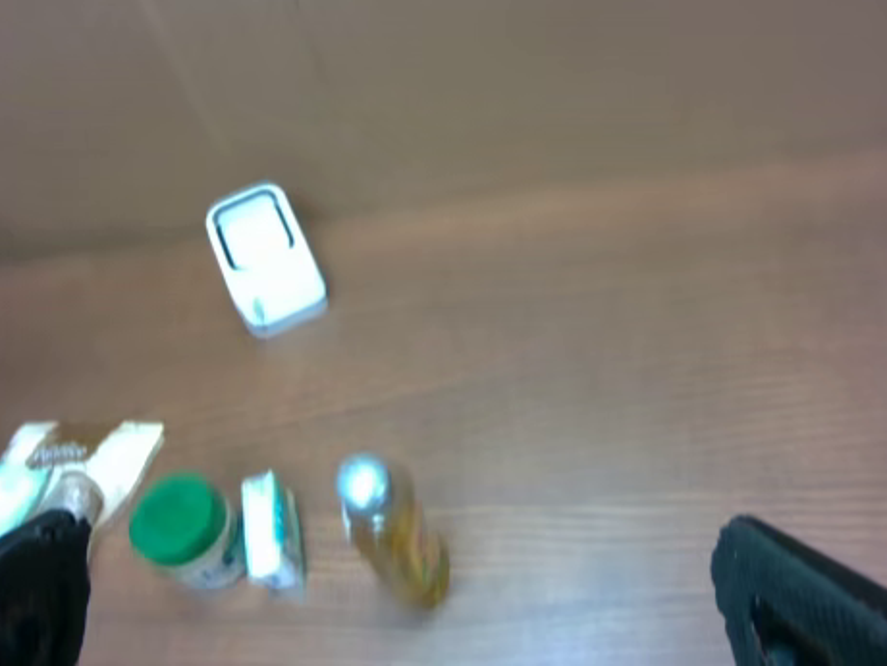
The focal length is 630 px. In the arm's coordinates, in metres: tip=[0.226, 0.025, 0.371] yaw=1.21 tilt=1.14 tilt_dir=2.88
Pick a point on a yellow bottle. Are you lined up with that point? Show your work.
Yellow bottle: at (403, 549)
Spot straight below the gripper: below the image
Gap right in the image ≈ -0.067 m
Gap up in the image ≈ 0.104 m
Image right, in the arm's axes = (cos(yaw), sin(yaw)) = (cos(1.21), sin(1.21)) = (0.353, 0.936)
Image up, in the arm's axes = (-sin(yaw), cos(yaw)) = (-0.936, 0.353)
Move = gap right × image right + gap up × image up = -0.067 × (0.353, 0.936) + 0.104 × (-0.936, 0.353) = (-0.121, -0.026) m
Goal = tip + move = (0.226, 0.025) + (-0.121, -0.026) = (0.105, -0.001) m
Distance to move = √((-0.121)² + (-0.026)²) = 0.124 m
Lined up (within 0.02 m)? 0.124 ≥ 0.02, so no
